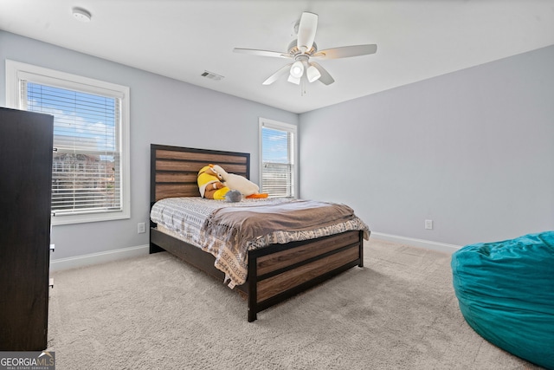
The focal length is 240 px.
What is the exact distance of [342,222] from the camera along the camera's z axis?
2.50 meters

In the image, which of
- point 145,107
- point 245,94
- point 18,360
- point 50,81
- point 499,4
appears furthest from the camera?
point 245,94

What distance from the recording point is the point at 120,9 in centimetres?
207

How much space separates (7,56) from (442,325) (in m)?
4.42

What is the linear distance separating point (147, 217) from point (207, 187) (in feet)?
2.88

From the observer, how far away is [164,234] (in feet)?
9.57

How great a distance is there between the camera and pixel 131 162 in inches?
123

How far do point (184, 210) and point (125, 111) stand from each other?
1612mm

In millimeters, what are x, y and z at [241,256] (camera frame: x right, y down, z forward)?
(-246, 497, 1710)

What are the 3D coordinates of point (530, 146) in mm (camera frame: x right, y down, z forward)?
(2851, -439, 2748)

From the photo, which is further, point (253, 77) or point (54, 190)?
point (253, 77)

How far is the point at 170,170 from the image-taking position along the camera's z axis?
3439mm

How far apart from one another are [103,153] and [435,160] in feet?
14.3

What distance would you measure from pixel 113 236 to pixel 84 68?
78.5 inches

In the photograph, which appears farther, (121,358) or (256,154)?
(256,154)

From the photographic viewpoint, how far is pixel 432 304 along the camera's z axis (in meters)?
1.93

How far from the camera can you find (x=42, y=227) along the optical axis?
1.33 meters

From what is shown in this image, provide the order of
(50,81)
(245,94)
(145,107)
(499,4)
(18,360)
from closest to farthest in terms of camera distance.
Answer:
(18,360) < (499,4) < (50,81) < (145,107) < (245,94)

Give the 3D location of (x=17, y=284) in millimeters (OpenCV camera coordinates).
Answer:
(-1346, 517, 1268)

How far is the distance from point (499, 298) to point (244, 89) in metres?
3.74

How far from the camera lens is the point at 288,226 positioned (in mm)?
1986

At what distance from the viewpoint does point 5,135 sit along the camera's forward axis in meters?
1.24

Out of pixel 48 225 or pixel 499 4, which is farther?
pixel 499 4
